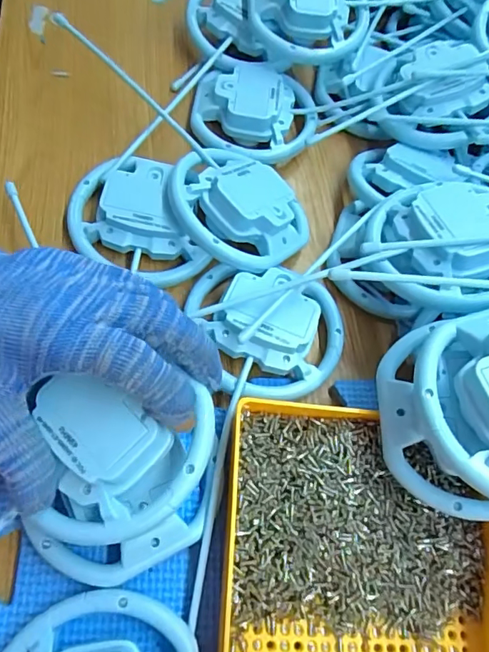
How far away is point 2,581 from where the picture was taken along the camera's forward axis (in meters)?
0.25

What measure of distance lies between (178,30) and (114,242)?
0.726 ft

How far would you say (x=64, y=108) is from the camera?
38.4 centimetres

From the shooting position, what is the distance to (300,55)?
1.278 feet

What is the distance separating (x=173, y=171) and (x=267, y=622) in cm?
27.3

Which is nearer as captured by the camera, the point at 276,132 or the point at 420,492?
the point at 420,492

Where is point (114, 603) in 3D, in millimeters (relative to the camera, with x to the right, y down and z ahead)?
(-62, 132, 235)

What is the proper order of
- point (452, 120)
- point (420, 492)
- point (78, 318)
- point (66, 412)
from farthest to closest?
point (452, 120) → point (420, 492) → point (66, 412) → point (78, 318)

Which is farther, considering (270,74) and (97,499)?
(270,74)

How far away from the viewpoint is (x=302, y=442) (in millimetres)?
270

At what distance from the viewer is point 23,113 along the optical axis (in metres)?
0.38

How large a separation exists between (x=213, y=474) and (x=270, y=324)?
0.09 m

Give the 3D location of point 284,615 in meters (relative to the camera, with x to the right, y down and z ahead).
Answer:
(0.020, 0.147, 0.250)

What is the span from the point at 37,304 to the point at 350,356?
0.729 feet

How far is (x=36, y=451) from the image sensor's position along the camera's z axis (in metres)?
0.21

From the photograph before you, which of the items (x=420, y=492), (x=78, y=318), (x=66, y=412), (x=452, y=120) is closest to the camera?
(x=78, y=318)

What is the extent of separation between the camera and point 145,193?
326 millimetres

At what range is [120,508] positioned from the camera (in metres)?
0.22

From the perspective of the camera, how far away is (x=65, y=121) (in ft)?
1.24

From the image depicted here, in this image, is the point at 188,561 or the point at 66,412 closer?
the point at 66,412

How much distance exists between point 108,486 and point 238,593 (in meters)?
0.09

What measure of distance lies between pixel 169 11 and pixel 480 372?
385 mm

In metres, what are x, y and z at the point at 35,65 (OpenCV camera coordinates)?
(-0.169, -0.210, 0.394)
